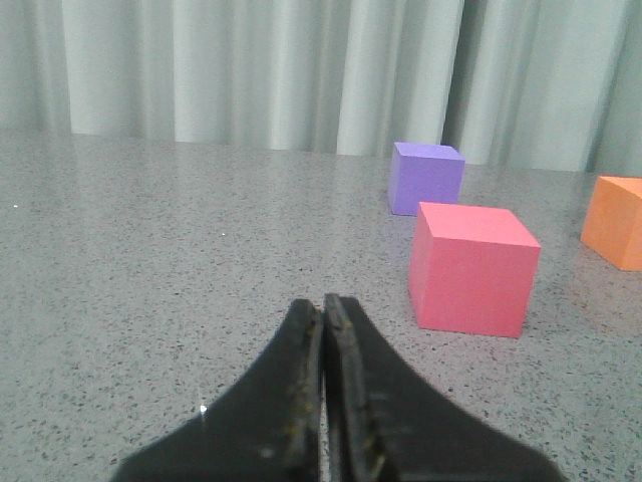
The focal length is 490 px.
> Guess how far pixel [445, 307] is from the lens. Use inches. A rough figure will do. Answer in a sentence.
From where the picture was taken, pixel [445, 307] is about 11 in away.
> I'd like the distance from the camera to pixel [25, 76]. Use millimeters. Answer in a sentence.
Pixel [25, 76] is at a depth of 689 mm.
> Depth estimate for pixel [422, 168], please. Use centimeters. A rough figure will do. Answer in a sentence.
The distance between the lens and pixel [422, 168] is 46 cm.
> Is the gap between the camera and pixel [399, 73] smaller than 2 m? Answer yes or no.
yes
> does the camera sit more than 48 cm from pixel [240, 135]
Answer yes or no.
yes
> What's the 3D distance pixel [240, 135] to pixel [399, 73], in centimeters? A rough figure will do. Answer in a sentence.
The vector from pixel [240, 135] to pixel [399, 73] has a length of 24 cm.
